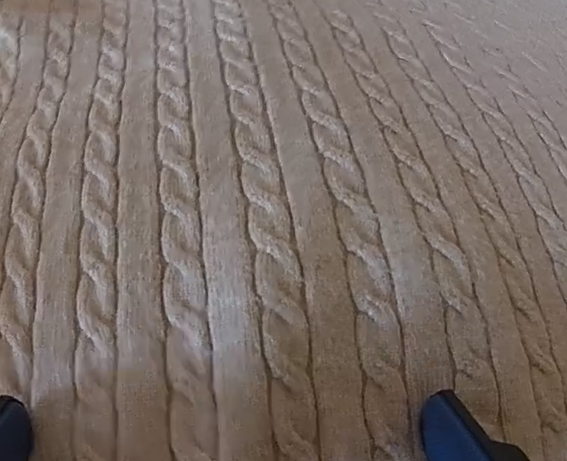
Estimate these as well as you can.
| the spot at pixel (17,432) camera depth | 8.6 cm. |
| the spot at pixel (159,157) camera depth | 14.6 cm. |
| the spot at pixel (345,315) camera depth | 11.8 cm. |
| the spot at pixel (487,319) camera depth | 12.2 cm. |
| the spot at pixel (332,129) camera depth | 16.0 cm. |
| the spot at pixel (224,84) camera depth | 16.9 cm. |
